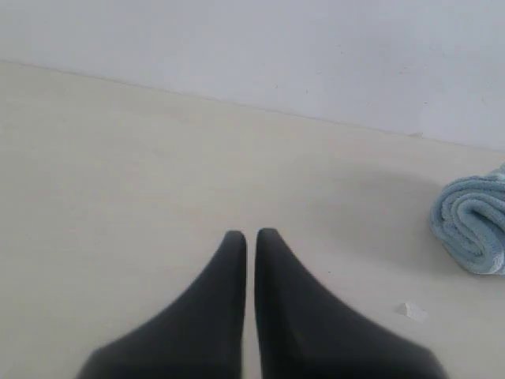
A vertical line starts at the photo's centre and slides sideways. To cross the towel @ (x=473, y=224) before reaching a side edge, which way should it slide, right or left? -> right
Say the towel @ (x=473, y=224) is blown rightward. Does it drift toward the middle or the edge of the image? -> the edge
